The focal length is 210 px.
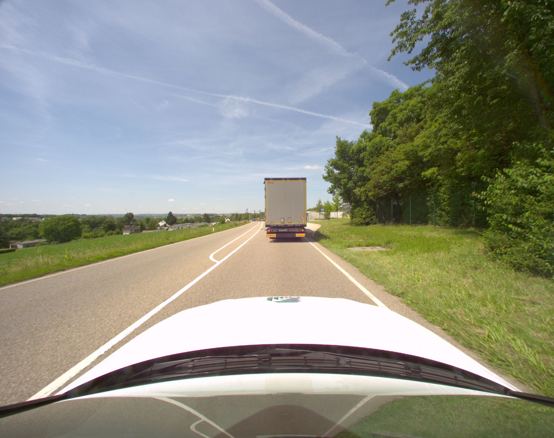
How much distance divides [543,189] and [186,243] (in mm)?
15696

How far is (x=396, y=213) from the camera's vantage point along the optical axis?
70.6 ft

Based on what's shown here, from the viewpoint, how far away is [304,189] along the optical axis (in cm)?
1242

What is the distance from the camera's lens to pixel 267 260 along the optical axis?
742 centimetres

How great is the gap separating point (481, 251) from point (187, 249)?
11852 mm

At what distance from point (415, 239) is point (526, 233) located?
5.01 metres

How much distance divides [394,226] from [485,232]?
1069 cm

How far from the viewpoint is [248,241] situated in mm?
13132

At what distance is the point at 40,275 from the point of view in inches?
250

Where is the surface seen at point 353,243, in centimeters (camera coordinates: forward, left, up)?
(1150, -402, -143)

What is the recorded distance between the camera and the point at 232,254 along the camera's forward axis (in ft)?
28.7

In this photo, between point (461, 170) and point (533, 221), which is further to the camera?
point (461, 170)

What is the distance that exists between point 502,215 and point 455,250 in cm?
195

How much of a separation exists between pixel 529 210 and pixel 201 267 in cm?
840

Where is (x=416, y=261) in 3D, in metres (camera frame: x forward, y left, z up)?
(6.08, -3.96, -1.27)

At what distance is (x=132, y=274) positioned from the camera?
19.7ft

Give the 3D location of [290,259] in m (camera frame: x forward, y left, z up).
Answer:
(7.42, -0.34, -1.48)

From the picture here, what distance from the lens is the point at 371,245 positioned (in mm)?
11078

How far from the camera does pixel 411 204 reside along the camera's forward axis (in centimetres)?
1724

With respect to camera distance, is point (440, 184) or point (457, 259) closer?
point (457, 259)

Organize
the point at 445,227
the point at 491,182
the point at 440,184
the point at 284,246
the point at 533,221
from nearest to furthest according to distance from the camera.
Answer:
the point at 533,221, the point at 491,182, the point at 284,246, the point at 445,227, the point at 440,184

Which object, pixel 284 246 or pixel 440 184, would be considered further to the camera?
pixel 440 184

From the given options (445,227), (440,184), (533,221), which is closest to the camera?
(533,221)
